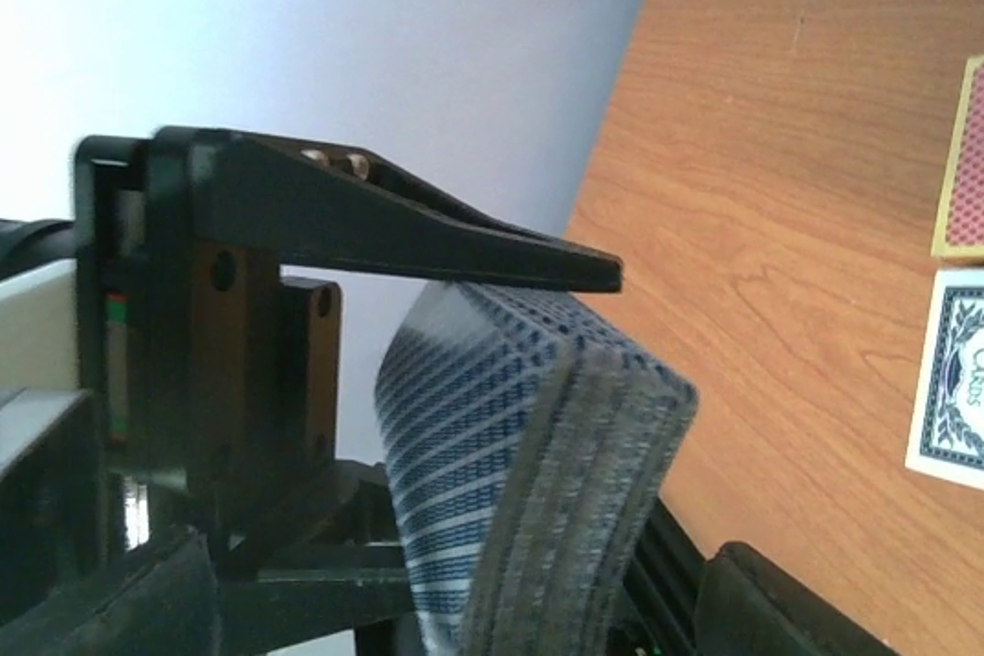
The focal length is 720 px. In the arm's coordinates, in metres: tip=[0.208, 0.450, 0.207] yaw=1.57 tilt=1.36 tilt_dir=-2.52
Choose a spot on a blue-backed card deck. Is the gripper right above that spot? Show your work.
Blue-backed card deck: at (977, 404)
Spot straight below the gripper: (463, 575)
Error right in the image ≈ -0.040 m, after correcting for the viewing angle (in raw pixels, the point is right of the landing spot)
Error up in the image ≈ 0.061 m
Image right, in the arm's axes = (cos(yaw), sin(yaw)) = (cos(1.57), sin(1.57)) = (0.001, 1.000)
Image up, in the arm's axes = (-sin(yaw), cos(yaw)) = (-1.000, 0.001)
Move = error right × image right + error up × image up = -0.040 × (0.001, 1.000) + 0.061 × (-1.000, 0.001) = (-0.061, -0.040) m
Target = tip + move = (0.208, 0.450) + (-0.061, -0.040) = (0.147, 0.410) m
Distance to move = √((-0.061)² + (-0.040)²) = 0.073 m
Lined up (within 0.02 m)? 0.073 ≥ 0.02, so no
